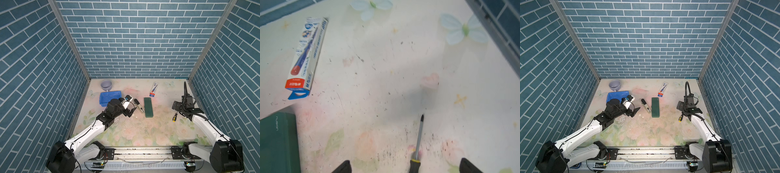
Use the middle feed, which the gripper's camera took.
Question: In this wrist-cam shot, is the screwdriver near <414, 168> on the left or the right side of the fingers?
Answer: right

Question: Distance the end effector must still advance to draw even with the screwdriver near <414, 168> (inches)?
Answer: ~2.1 in

